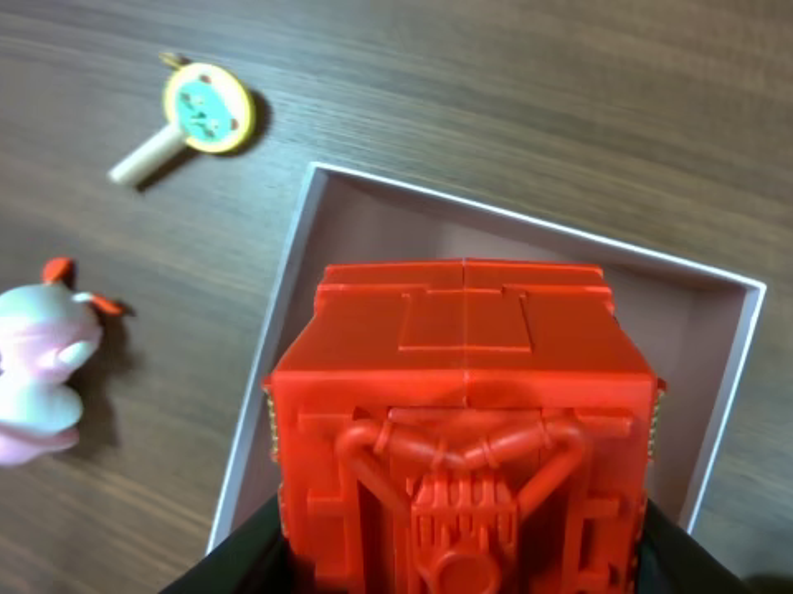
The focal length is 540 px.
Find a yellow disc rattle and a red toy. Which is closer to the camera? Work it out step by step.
Yellow disc rattle: pixel (208, 109), depth: about 31.6 cm
Red toy: pixel (463, 381), depth: about 6.4 cm
Comparison: 6.4 < 31.6
Closer to the camera: red toy
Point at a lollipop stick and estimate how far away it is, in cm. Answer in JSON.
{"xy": [162, 147], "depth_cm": 32.4}
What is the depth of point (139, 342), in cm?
33.8
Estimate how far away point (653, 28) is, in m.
0.300
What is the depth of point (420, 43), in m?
0.317
